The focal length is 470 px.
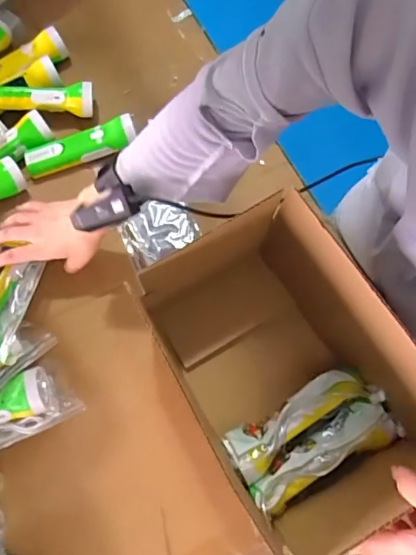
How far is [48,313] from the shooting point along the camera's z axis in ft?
2.00

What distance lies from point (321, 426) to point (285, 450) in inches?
1.87

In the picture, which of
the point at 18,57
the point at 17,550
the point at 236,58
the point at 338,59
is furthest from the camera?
the point at 18,57

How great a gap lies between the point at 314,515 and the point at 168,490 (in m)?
0.17

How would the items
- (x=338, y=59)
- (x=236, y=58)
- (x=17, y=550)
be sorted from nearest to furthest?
(x=338, y=59) < (x=236, y=58) < (x=17, y=550)

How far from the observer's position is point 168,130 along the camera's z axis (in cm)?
39.9

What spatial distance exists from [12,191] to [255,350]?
1.294ft

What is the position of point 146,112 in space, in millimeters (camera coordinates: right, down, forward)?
(-104, -276, 731)

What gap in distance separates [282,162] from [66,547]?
547 mm

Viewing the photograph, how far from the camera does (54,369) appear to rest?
582mm

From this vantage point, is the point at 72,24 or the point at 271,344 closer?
the point at 271,344

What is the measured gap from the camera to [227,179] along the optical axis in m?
0.47

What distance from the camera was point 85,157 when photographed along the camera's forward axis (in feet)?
2.12

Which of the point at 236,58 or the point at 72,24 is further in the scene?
the point at 72,24

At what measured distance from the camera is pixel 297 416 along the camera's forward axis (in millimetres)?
541

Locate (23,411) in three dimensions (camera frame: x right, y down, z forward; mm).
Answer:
(-220, 153, 553)

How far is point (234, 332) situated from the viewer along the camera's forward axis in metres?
0.60

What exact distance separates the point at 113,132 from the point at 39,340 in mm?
301

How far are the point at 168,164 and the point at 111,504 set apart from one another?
389 mm

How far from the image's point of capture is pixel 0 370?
0.56m

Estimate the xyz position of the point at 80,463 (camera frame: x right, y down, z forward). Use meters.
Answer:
(-0.153, 0.210, 0.565)

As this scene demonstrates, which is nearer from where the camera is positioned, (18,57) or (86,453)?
(86,453)

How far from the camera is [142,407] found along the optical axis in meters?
0.61
